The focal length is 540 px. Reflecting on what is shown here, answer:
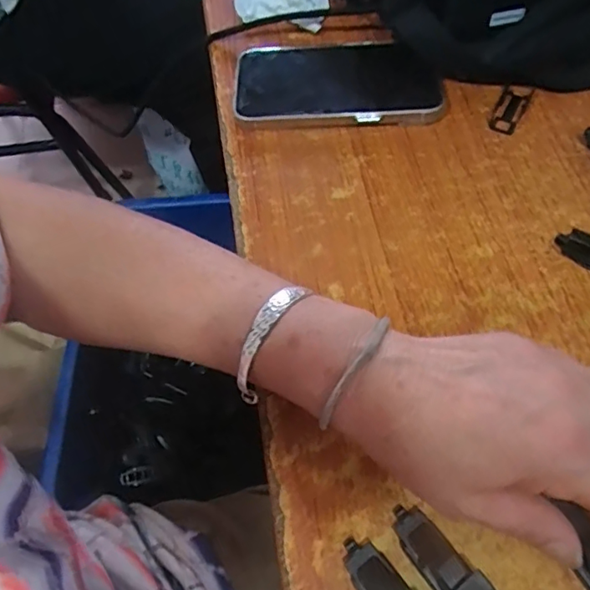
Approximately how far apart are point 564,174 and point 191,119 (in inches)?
18.74

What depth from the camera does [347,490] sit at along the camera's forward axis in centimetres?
26.8

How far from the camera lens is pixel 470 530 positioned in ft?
0.840

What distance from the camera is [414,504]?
263mm

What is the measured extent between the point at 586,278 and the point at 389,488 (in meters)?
0.172

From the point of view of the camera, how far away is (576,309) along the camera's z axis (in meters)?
0.309

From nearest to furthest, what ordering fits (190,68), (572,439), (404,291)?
(572,439)
(404,291)
(190,68)

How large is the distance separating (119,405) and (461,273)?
1.556 feet

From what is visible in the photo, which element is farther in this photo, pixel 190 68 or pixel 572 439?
pixel 190 68

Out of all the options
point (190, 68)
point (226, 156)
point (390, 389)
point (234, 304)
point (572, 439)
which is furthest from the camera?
point (190, 68)

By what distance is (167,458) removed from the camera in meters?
0.668

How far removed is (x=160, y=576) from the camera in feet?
1.218

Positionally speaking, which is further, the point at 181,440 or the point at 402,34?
the point at 181,440

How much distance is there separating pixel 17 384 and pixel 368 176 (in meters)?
0.466

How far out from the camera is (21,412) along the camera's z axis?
58.6 cm

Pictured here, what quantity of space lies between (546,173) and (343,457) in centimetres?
23.2

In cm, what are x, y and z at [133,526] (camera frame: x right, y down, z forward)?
(-12.1, 17.3, 40.0)

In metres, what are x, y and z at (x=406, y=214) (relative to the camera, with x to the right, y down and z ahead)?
(0.072, -0.052, 0.344)

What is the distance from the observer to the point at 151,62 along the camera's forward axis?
2.058ft

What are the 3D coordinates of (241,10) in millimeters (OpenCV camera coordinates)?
(-44, -232, 437)

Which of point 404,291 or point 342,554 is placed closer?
point 342,554

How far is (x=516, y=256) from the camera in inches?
12.84

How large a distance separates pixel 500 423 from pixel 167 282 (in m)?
0.161
